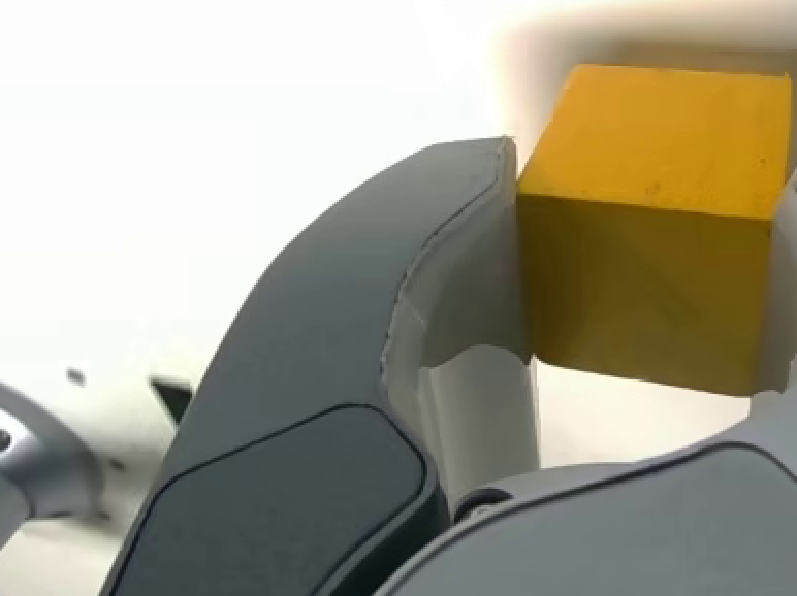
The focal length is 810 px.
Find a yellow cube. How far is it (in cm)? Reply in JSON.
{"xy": [655, 273], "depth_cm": 11.1}
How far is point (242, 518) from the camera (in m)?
0.067
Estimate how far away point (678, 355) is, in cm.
11.7
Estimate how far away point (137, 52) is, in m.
0.206
